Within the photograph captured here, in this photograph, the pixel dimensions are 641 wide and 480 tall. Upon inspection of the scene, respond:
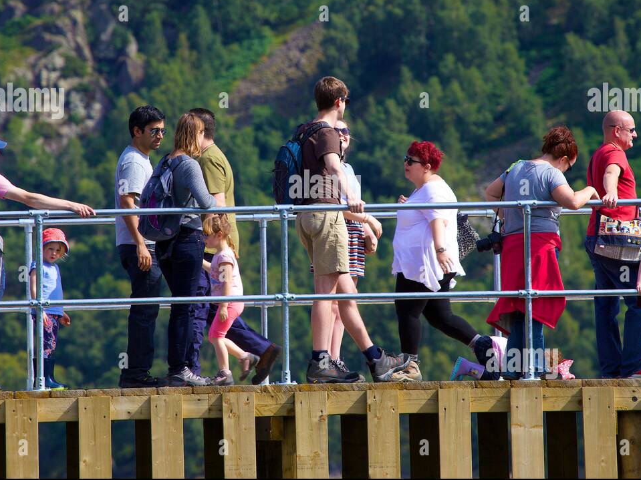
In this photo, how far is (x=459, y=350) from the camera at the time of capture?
223 ft

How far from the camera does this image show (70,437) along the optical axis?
12.6 metres

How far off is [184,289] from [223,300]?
46 cm

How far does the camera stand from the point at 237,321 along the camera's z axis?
1133 cm

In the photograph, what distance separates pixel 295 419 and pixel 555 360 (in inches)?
73.8

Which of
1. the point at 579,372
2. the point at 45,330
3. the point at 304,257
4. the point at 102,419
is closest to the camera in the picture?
the point at 102,419

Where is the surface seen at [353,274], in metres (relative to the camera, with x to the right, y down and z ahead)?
(0.22, 0.23, 10.55)

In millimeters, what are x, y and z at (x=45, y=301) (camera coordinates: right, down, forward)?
(-1703, 381, 9862)

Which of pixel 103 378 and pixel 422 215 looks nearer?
pixel 422 215

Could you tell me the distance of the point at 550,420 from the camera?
1108 centimetres

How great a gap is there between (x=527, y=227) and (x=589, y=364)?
57606 mm

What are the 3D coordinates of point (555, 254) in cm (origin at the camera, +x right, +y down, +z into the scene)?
(157, 10, 1057)

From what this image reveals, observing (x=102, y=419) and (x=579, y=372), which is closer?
(x=102, y=419)

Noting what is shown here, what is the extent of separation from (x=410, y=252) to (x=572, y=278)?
64494 mm

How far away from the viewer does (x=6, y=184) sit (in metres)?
10.3

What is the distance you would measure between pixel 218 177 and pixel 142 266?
0.85 m

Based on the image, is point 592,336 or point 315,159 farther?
point 592,336

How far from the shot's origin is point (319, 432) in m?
9.89

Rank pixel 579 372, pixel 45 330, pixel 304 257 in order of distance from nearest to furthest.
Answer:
pixel 45 330, pixel 579 372, pixel 304 257

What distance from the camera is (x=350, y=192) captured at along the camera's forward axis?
10.3m

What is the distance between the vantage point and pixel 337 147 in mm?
10141

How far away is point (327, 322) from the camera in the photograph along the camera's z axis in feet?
33.8

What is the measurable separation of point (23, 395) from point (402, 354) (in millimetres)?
2487
